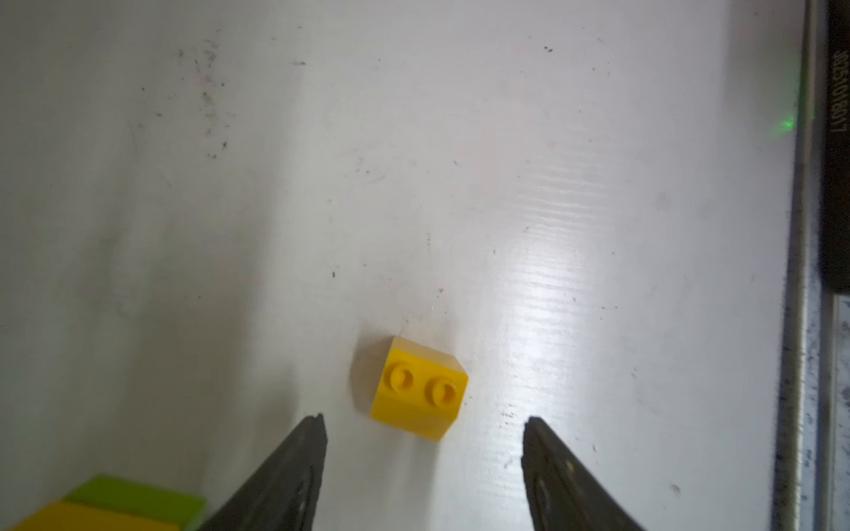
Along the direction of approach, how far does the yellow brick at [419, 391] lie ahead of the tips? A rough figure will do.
13 mm

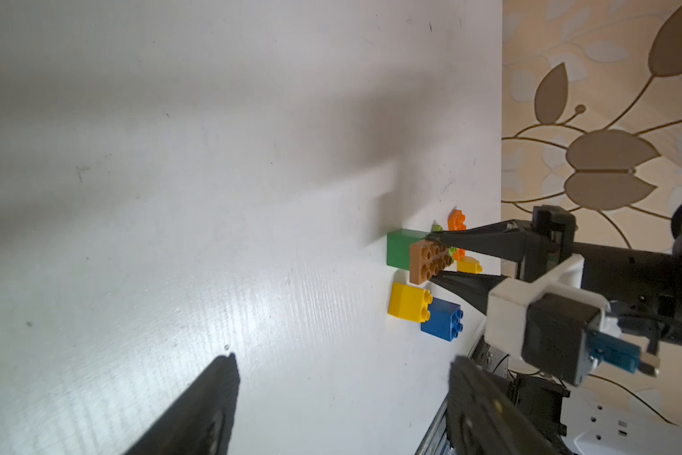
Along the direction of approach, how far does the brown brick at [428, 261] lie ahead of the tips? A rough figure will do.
166 mm

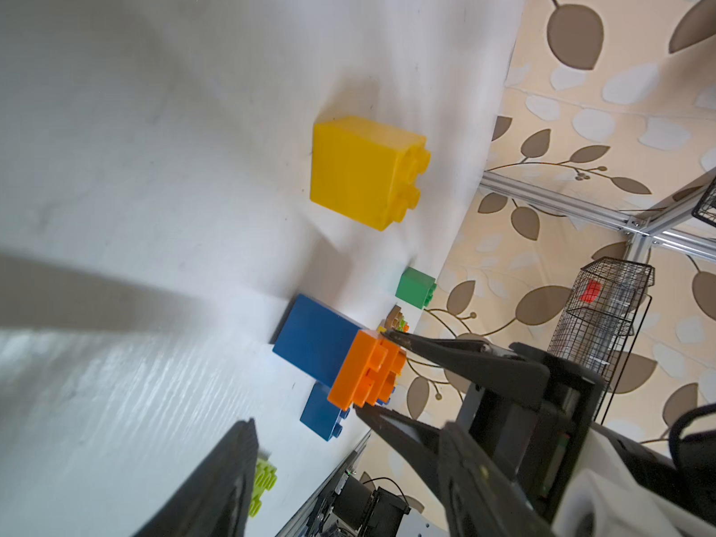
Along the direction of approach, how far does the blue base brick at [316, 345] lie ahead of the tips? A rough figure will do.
58 mm

